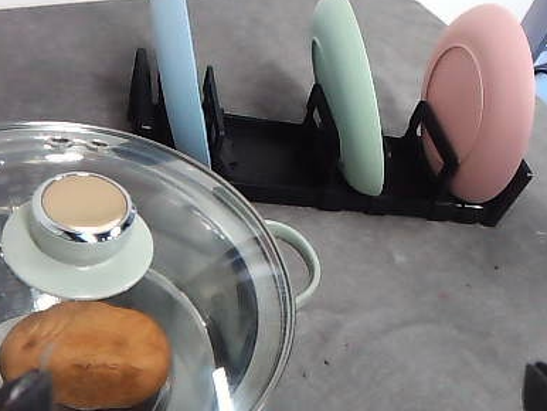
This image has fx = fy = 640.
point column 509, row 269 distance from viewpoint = 67 centimetres
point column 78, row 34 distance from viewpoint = 75 centimetres
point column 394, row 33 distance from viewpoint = 101 centimetres
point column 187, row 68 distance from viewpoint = 49 centimetres
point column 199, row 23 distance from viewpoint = 86 centimetres
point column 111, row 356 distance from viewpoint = 36 centimetres
